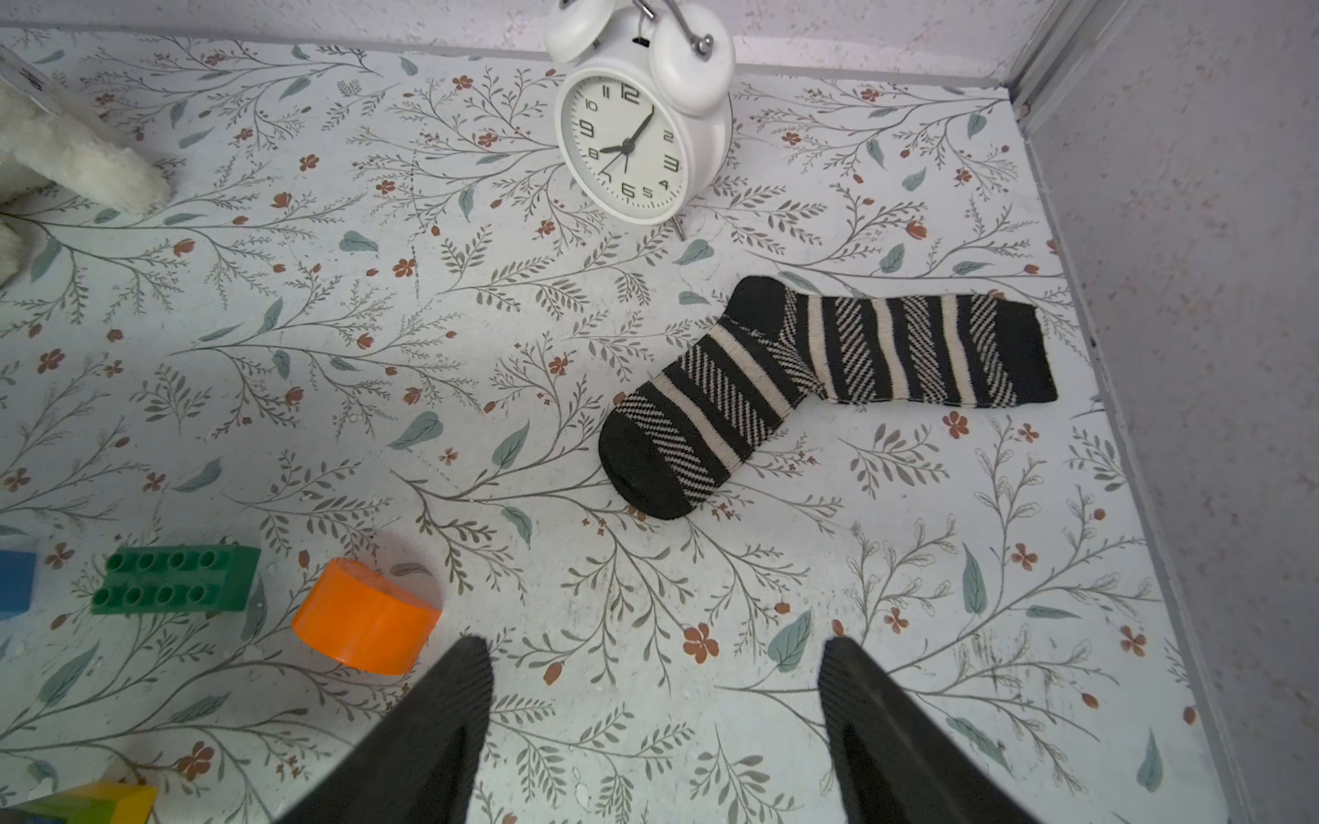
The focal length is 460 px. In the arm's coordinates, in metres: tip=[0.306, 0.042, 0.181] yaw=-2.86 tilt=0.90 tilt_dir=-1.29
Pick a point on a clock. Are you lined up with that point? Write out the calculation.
Clock: at (643, 110)
Where the gripper would land if lowered straight down: (657, 648)
Error right in the image ~ -0.009 m
Error up in the image ~ 0.278 m
Image right, in the arm's axes = (cos(yaw), sin(yaw)) = (cos(-2.86), sin(-2.86)) = (-0.961, -0.278)
Image up, in the arm's axes = (-sin(yaw), cos(yaw)) = (0.278, -0.961)
Move = error right * image right + error up * image up = -0.009 * (-0.961, -0.278) + 0.278 * (0.278, -0.961) = (0.086, -0.265) m
New position = tip + move = (0.306, 0.042) + (0.086, -0.265) = (0.392, -0.223) m
Length of the move = sqrt(0.086**2 + (-0.265)**2) = 0.279 m
Lined up (within 0.02 m)? 0.279 >= 0.02, so no
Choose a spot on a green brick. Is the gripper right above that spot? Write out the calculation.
Green brick: at (158, 579)
Where the gripper would land if lowered straight down: (657, 648)
Error right in the image ~ -0.267 m
Error up in the image ~ 0.029 m
Image right, in the arm's axes = (cos(yaw), sin(yaw)) = (cos(-2.86), sin(-2.86)) = (-0.961, -0.278)
Image up, in the arm's axes = (-sin(yaw), cos(yaw)) = (0.278, -0.961)
Move = error right * image right + error up * image up = -0.267 * (-0.961, -0.278) + 0.029 * (0.278, -0.961) = (0.265, 0.046) m
New position = tip + move = (0.306, 0.042) + (0.265, 0.046) = (0.571, 0.088) m
Length of the move = sqrt(0.265**2 + 0.046**2) = 0.269 m
Lined up (within 0.02 m)? 0.269 >= 0.02, so no
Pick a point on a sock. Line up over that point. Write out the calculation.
Sock: at (955, 350)
Where the gripper would land if lowered straight down: (657, 648)
Error right in the image ~ 0.203 m
Error up in the image ~ 0.171 m
Image right, in the arm's axes = (cos(yaw), sin(yaw)) = (cos(-2.86), sin(-2.86)) = (-0.961, -0.278)
Image up, in the arm's axes = (-sin(yaw), cos(yaw)) = (0.278, -0.961)
Move = error right * image right + error up * image up = 0.203 * (-0.961, -0.278) + 0.171 * (0.278, -0.961) = (-0.148, -0.221) m
New position = tip + move = (0.306, 0.042) + (-0.148, -0.221) = (0.158, -0.179) m
Length of the move = sqrt((-0.148)**2 + (-0.221)**2) = 0.266 m
Lined up before the move (within 0.02 m)? 0.266 >= 0.02, so no
